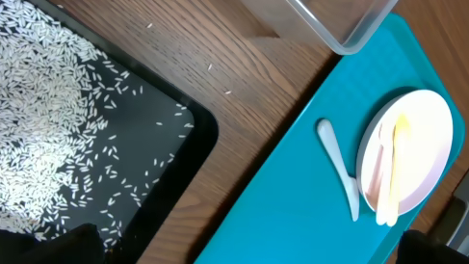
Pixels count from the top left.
[request] Distance of the small white bowl at pixel (424, 105) from the gripper fingertips?
[reply] I'd put it at 0.421 m.
